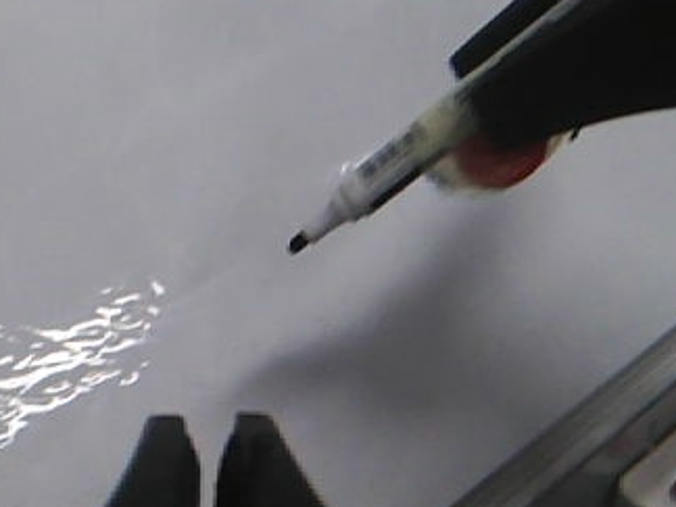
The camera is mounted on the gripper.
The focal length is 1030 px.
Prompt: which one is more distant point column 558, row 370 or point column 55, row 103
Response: Point column 558, row 370.

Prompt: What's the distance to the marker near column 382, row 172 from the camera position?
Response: It's 30.6cm away.

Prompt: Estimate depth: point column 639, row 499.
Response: 59.2cm, roughly.

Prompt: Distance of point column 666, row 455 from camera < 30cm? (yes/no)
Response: No

